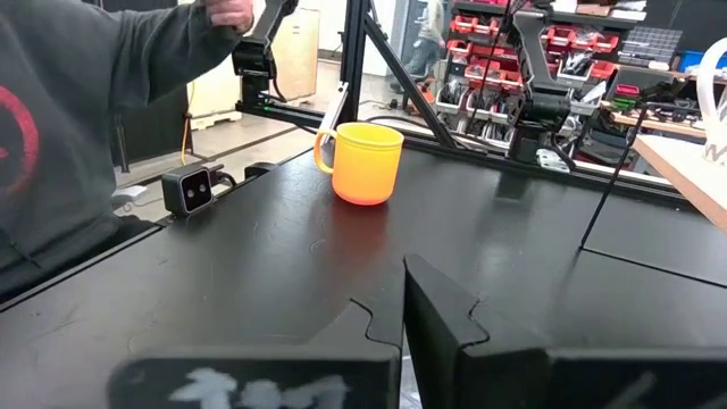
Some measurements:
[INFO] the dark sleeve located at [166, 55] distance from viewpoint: 21.5 in
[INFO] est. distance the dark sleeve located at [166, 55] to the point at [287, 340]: 19.1 in
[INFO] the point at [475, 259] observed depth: 16.0 in
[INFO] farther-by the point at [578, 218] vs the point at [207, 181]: 3.9 in
